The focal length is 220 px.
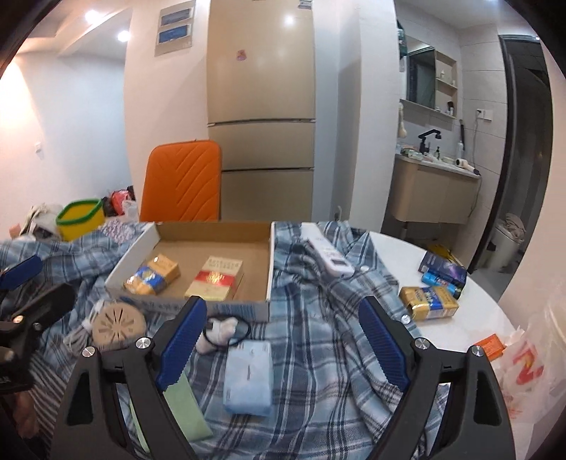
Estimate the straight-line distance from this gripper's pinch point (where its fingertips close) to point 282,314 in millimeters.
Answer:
142

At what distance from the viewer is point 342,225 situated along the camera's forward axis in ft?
1.42

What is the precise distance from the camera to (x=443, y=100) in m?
1.14

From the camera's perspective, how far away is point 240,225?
14.98 inches

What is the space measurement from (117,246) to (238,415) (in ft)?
1.34

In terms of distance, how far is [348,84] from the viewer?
40.55 inches

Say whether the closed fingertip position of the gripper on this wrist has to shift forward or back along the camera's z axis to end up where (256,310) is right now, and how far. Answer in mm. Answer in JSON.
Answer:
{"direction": "forward", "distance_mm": 106}

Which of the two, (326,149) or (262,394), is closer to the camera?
(262,394)

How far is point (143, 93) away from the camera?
113.8 cm

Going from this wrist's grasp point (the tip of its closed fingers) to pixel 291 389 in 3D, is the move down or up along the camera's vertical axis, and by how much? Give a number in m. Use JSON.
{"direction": "down", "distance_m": 0.104}

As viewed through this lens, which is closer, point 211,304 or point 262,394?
point 262,394

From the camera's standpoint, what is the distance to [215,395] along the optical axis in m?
0.16

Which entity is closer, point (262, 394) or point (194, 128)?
point (262, 394)

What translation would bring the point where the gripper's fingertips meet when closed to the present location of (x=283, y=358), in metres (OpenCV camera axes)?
(0.000, 0.084, 0.067)

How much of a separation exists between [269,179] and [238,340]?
3.094ft

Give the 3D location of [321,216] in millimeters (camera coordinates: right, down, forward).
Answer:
(314, -184, 1733)

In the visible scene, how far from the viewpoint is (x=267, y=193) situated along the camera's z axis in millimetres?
1087

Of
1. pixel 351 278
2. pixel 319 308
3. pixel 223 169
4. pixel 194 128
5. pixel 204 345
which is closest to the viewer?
pixel 204 345

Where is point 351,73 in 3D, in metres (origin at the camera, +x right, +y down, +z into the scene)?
(0.401, -0.963, 0.945)

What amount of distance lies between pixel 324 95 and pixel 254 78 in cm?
68.2

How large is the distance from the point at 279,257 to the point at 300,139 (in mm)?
783

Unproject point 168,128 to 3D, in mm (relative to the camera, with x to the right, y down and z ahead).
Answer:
(-861, -829, 1313)

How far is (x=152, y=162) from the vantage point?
645 mm

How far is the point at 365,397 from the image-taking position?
0.15 meters

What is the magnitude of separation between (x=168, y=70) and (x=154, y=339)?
1812 mm

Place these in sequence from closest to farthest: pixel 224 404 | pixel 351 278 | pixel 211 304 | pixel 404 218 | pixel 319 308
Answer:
pixel 224 404
pixel 211 304
pixel 319 308
pixel 351 278
pixel 404 218

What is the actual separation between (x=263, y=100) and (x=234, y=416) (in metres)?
1.07
